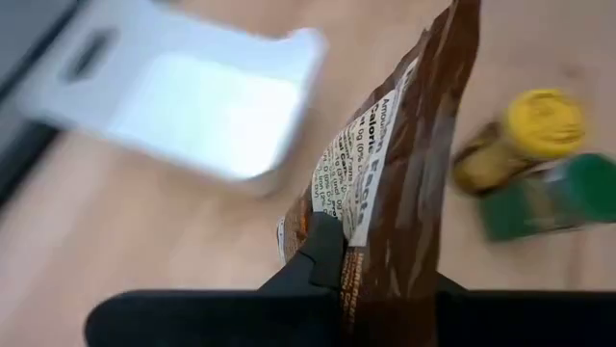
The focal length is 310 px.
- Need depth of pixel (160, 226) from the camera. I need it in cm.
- 27.9 centimetres
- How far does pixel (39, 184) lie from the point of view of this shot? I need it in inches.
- 11.4 inches
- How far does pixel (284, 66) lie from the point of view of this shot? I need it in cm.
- 30.2 centimetres
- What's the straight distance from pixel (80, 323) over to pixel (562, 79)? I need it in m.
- 0.524 metres
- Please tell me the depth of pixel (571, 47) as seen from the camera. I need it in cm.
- 35.2 centimetres
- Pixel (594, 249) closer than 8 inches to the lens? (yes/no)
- No
